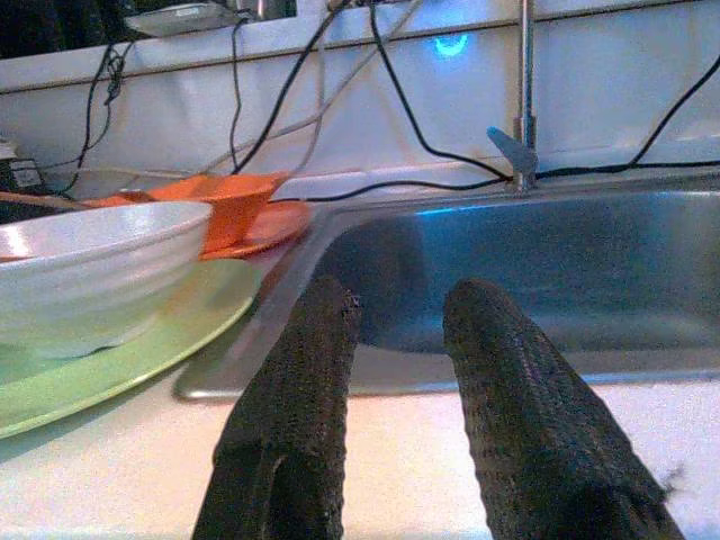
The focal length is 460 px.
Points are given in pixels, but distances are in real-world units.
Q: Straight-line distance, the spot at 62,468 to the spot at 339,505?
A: approximately 163 millimeters
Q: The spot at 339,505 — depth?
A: approximately 68 millimeters
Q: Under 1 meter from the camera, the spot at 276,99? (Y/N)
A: Y
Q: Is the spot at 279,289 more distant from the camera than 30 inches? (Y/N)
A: N
